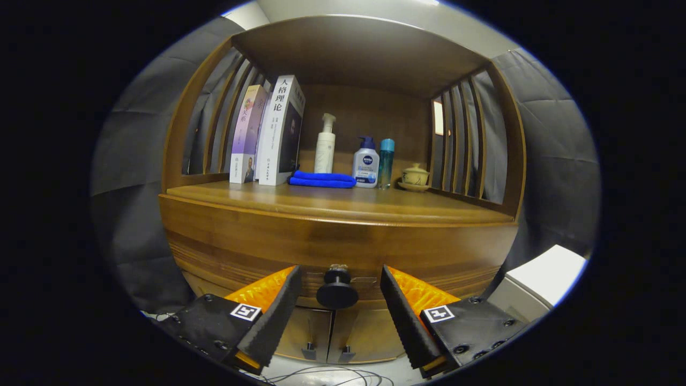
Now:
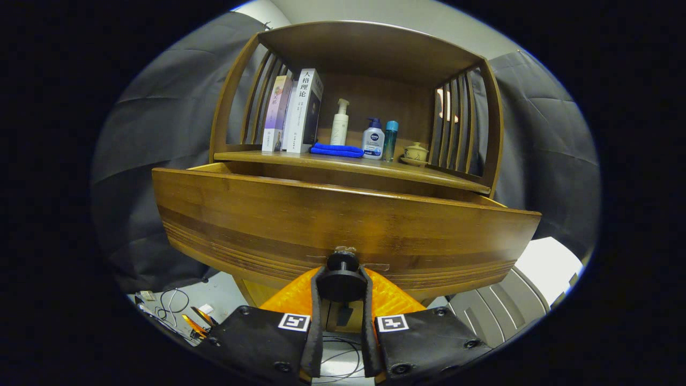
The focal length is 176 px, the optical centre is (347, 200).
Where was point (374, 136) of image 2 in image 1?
[367, 159]
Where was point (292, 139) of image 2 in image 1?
[265, 167]
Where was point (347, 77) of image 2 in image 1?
[332, 88]
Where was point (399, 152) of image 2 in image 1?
[396, 176]
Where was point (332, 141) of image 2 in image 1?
[316, 167]
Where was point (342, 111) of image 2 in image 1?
[327, 129]
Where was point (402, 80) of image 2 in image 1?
[394, 90]
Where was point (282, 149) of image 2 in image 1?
[255, 179]
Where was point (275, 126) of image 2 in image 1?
[244, 150]
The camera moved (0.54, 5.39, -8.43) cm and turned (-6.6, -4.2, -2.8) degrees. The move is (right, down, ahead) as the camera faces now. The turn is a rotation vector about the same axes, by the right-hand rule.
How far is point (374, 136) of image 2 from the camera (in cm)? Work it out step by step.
Same point in image 1: (367, 159)
Lens distortion: too large to triangulate
Depth ≈ 45.2 cm
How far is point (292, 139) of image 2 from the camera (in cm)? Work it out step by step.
Same point in image 1: (265, 167)
Lens distortion: too large to triangulate
Depth ≈ 36.7 cm
